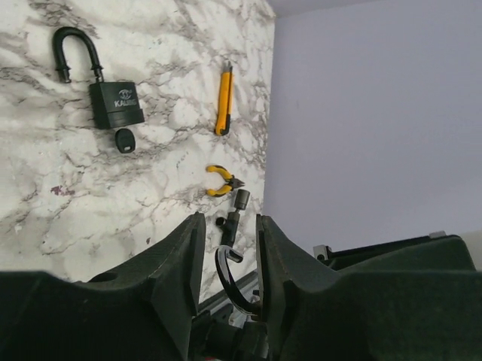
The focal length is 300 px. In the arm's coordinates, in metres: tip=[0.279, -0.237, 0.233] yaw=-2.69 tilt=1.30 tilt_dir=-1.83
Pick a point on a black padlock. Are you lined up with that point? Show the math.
Black padlock: at (116, 107)
Where the gripper would land if it went straight down: left of the picture
Error right in the picture ≈ 0.105 m
Error up in the picture ≈ 0.093 m
Picture right, in the arm's axes = (cos(yaw), sin(yaw)) = (cos(-2.69), sin(-2.69)) = (-0.900, -0.436)
Picture up, in the arm's axes = (-sin(yaw), cos(yaw)) = (0.436, -0.900)
Move = error right × picture right + error up × picture up = 0.105 × (-0.900, -0.436) + 0.093 × (0.436, -0.900) = (-0.054, -0.129) m
Target = tip + move = (0.279, -0.237) + (-0.054, -0.129) = (0.225, -0.366) m
Distance to move = √((-0.054)² + (-0.129)²) = 0.140 m
Lined up (within 0.02 m)? 0.140 ≥ 0.02, so no
